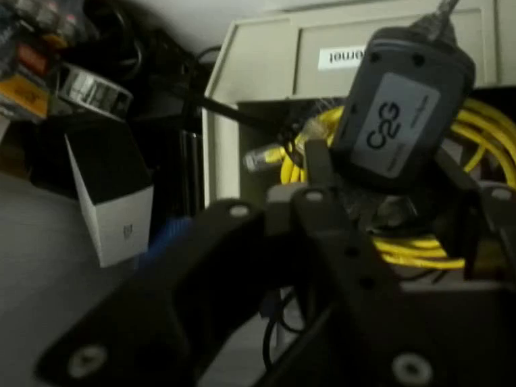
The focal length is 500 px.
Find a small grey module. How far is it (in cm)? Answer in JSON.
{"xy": [405, 102], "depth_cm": 15.2}
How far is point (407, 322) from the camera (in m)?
0.07
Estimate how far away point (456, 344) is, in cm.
8.1
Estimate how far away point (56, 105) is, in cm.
33.1
